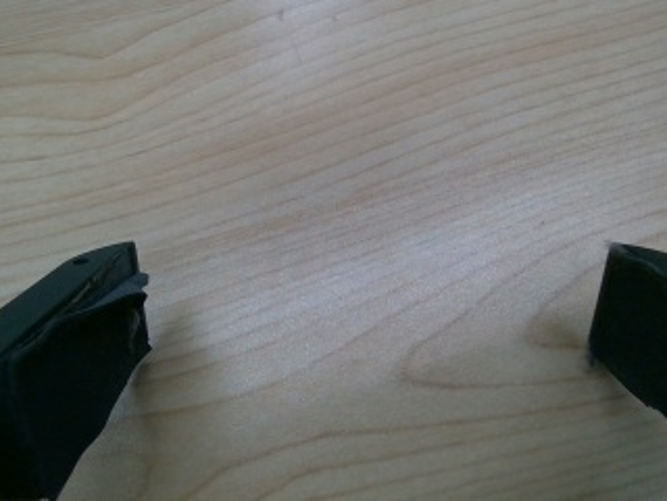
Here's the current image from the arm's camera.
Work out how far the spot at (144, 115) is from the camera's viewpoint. 0.134 m
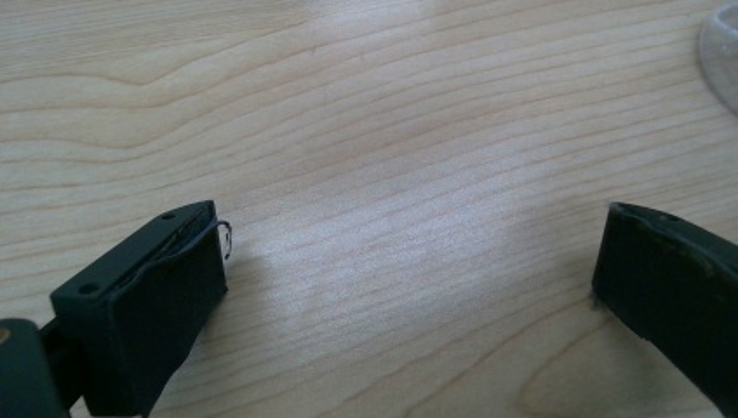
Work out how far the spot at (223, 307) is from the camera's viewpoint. 0.100 m
